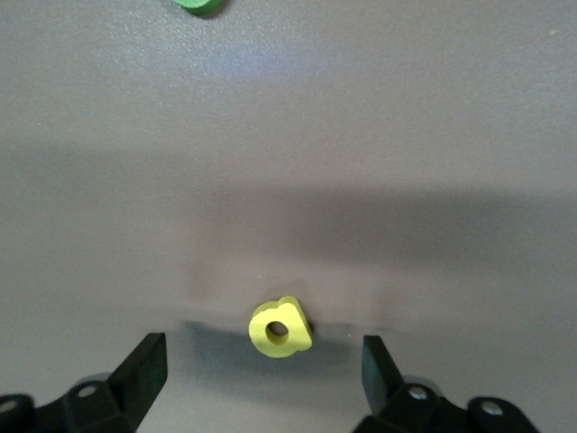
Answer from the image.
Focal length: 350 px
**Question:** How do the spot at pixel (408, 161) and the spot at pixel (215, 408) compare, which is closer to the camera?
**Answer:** the spot at pixel (408, 161)

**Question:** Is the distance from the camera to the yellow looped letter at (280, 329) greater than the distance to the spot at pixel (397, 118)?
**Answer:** yep

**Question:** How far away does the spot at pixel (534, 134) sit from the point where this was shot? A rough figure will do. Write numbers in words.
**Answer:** one hundred thirty millimetres

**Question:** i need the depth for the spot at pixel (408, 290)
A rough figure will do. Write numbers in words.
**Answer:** one hundred forty-nine millimetres

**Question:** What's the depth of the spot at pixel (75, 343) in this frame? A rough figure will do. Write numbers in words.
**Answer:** one hundred seventy-one millimetres

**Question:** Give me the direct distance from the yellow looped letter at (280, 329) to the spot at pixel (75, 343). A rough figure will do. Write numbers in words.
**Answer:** one hundred three millimetres

